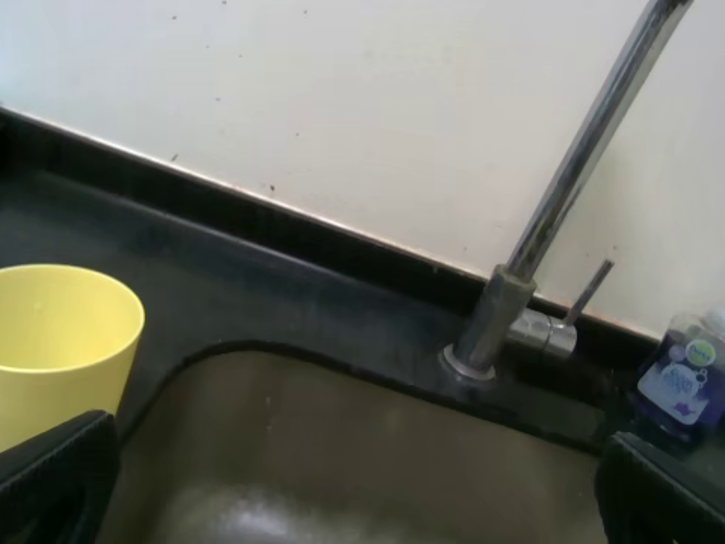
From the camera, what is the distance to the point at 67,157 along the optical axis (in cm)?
49.1

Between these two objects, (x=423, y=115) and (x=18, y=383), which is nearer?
(x=18, y=383)

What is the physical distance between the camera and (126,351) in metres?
0.217

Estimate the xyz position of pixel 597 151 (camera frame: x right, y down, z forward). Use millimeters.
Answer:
(167, -85, 352)

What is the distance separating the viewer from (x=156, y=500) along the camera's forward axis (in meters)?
0.268

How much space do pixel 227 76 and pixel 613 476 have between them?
1.517 ft

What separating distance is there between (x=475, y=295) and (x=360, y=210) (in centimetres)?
14.8

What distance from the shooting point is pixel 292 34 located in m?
0.440

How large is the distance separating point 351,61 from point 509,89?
145 mm

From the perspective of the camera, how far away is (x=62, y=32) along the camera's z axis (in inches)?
17.87

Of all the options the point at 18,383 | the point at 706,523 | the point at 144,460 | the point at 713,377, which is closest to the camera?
the point at 706,523

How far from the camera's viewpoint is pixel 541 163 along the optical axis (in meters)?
0.470

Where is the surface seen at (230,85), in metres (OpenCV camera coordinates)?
(-0.124, -0.175, 0.463)

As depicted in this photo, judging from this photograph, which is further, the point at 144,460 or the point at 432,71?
the point at 432,71

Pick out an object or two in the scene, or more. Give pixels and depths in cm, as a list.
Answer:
- tap [556,197]: 36.9 cm

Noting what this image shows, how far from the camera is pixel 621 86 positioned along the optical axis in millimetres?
336

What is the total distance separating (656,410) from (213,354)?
0.411m

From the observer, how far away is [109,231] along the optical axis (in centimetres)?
45.0
